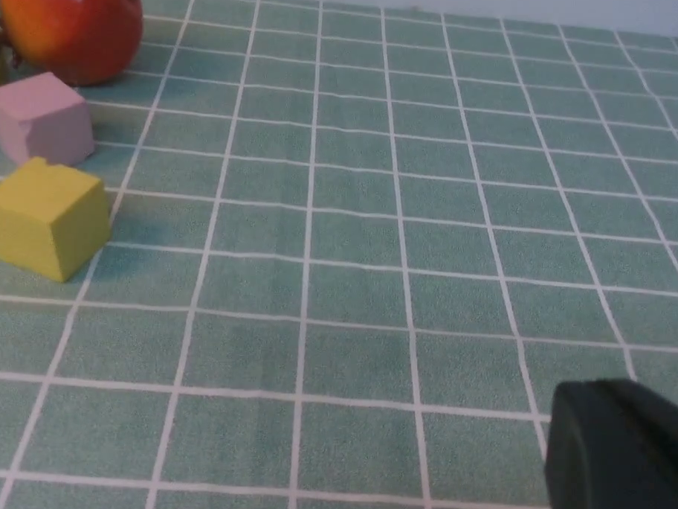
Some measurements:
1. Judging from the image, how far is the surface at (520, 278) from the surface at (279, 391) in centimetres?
13.6
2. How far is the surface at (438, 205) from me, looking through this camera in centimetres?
36.8
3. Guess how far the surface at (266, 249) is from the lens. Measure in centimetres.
32.6
